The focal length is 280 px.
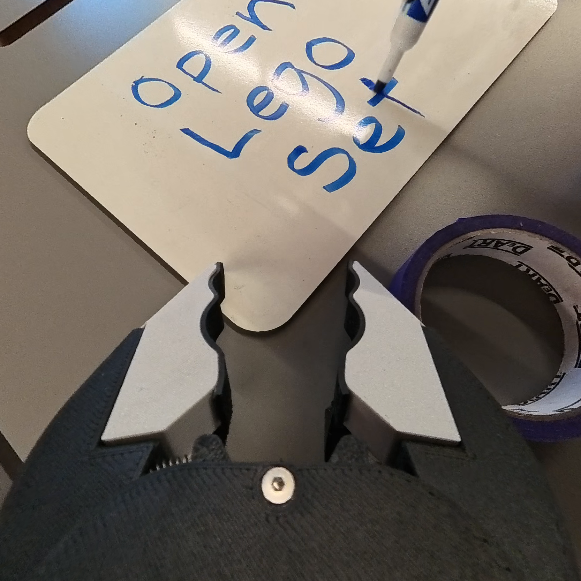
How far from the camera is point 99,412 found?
0.217ft

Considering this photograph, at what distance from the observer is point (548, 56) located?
189 mm

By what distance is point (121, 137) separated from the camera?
0.18 m

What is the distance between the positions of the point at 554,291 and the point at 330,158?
138mm

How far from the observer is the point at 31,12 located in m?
0.23

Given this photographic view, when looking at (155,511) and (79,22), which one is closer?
(155,511)

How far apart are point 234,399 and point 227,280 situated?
61mm

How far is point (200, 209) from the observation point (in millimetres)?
167

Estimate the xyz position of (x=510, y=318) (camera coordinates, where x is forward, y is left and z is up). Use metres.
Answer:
(0.143, -0.110, -0.014)

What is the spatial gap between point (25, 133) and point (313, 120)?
0.649 ft

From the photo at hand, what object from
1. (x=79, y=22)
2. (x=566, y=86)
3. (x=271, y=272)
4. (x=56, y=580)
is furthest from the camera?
(x=79, y=22)

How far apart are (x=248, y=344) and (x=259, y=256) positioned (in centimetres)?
4.9

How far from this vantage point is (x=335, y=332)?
0.477 feet

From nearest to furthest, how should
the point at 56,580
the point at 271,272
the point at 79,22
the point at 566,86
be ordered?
the point at 56,580 < the point at 271,272 < the point at 566,86 < the point at 79,22

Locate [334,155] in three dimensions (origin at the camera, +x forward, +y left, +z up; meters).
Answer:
(0.174, -0.027, 0.084)

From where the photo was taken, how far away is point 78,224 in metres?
0.17

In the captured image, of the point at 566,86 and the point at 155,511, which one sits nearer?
the point at 155,511

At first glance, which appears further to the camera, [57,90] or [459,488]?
[57,90]

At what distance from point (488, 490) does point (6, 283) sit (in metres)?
0.23

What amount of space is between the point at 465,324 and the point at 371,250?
0.06 metres

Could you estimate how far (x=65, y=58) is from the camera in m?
0.21

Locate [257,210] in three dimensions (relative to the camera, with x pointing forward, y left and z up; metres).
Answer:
(0.165, 0.020, 0.047)

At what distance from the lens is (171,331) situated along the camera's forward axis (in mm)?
89
